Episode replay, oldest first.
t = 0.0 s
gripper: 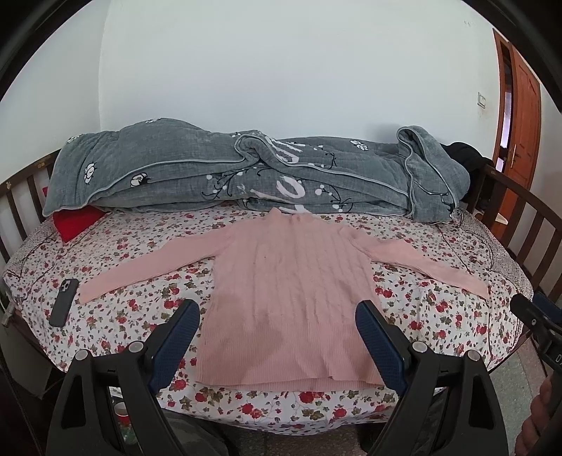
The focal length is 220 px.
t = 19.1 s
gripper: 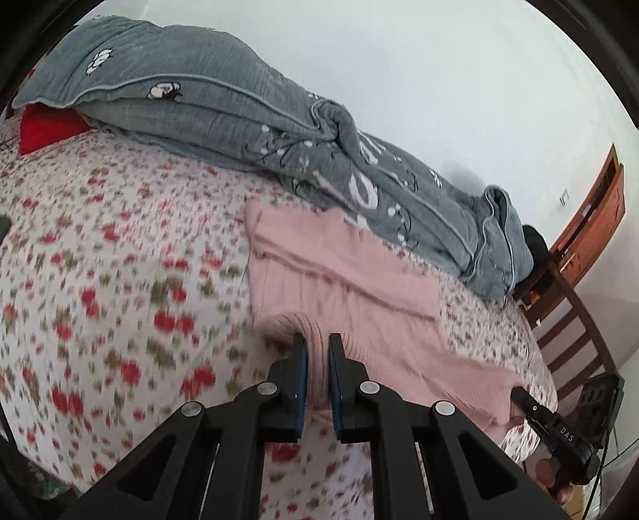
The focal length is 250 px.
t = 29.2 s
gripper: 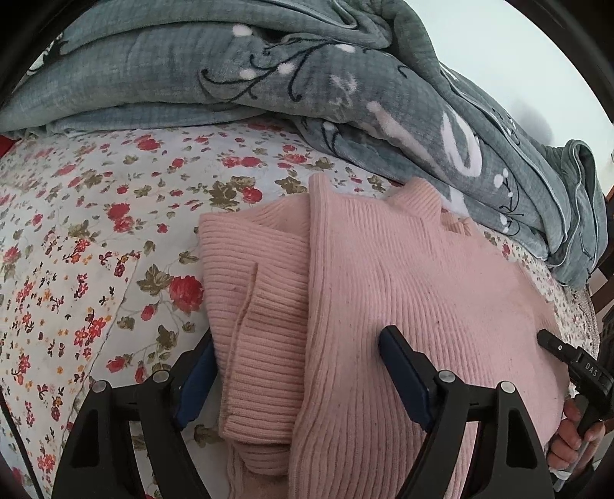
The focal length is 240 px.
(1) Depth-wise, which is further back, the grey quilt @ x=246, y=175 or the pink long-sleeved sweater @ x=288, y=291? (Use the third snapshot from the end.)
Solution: the grey quilt
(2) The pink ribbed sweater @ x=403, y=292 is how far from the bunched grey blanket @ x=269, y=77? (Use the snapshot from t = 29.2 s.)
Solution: roughly 21.0cm
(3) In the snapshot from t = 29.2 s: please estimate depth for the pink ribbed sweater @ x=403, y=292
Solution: roughly 12.4cm
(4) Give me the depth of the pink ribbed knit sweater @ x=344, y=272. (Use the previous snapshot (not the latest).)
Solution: roughly 37.0cm
